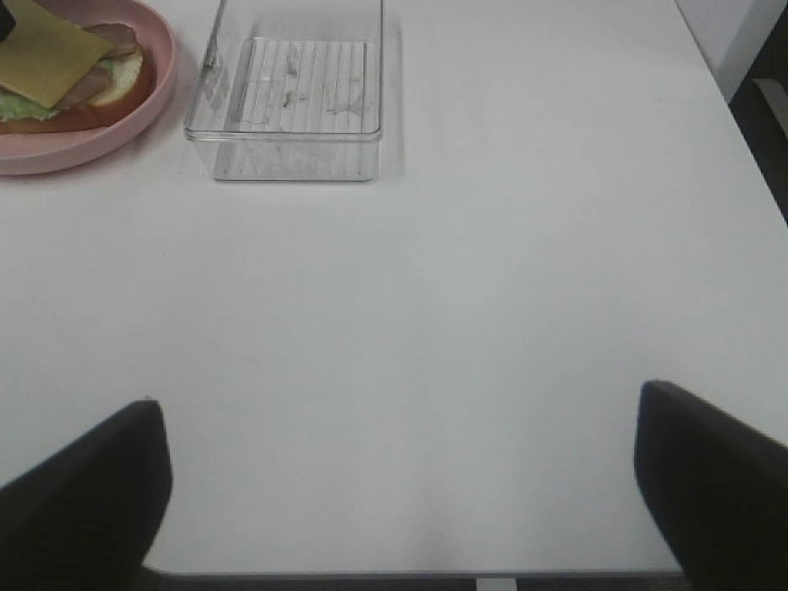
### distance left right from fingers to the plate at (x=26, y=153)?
Left by 26.0 cm

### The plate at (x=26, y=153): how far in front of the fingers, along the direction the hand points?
About 35.8 cm

